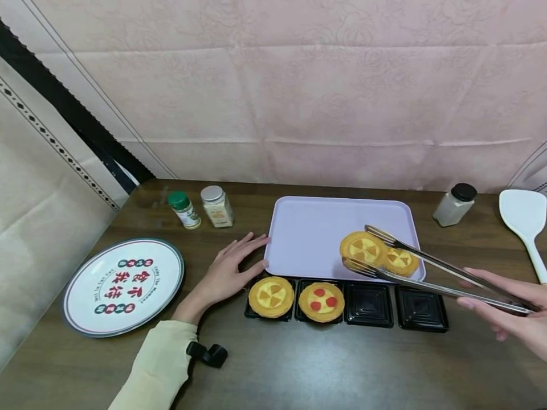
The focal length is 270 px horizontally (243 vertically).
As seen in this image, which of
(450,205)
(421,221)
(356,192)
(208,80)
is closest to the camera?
(208,80)

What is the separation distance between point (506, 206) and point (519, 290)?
36.3cm

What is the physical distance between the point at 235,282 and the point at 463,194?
1.483 feet

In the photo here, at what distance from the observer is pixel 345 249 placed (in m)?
0.409

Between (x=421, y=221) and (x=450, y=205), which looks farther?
(x=421, y=221)

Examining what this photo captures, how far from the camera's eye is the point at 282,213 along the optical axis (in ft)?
1.945

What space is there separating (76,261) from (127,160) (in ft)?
0.855

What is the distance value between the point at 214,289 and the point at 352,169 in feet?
1.283

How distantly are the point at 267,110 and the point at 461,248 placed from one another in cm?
48.5

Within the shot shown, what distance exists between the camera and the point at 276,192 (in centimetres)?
67.5

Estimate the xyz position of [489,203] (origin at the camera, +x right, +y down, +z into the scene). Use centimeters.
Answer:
(49.8, -0.5, 57.5)

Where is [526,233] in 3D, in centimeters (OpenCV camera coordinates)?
(51.6, 6.5, 50.1)

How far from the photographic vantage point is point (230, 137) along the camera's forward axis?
0.553 m

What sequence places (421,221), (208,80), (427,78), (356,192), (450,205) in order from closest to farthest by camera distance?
1. (427,78)
2. (208,80)
3. (450,205)
4. (421,221)
5. (356,192)

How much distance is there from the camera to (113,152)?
25.23 inches

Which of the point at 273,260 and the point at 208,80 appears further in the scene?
the point at 273,260

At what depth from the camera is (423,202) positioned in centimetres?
60.7

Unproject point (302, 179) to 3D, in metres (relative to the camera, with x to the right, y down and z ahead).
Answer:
(0.072, -0.070, 0.655)

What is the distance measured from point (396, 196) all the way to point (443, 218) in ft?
0.417

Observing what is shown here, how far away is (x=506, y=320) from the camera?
27.3 cm

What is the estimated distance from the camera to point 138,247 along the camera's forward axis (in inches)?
23.04

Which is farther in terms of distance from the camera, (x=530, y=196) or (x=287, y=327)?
(x=530, y=196)

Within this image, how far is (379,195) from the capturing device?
0.642 meters
